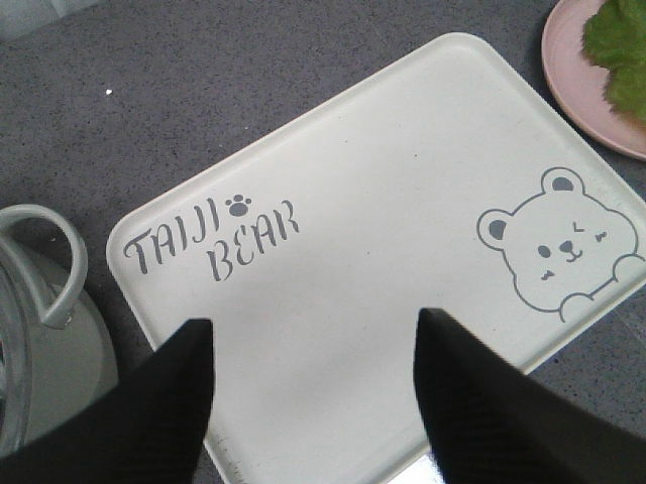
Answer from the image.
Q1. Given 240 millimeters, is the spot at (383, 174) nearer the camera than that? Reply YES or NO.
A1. NO

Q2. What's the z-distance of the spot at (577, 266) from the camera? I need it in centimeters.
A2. 38.8 centimeters

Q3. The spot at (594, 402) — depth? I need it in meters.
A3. 0.357 meters

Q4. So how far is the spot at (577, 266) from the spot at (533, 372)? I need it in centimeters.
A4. 9.0 centimeters

